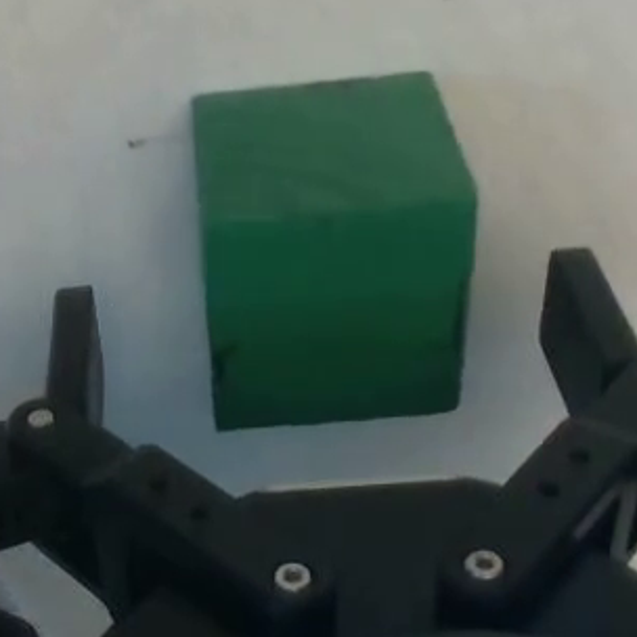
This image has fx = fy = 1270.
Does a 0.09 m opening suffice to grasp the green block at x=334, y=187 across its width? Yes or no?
Yes
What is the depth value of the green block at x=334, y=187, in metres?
0.227
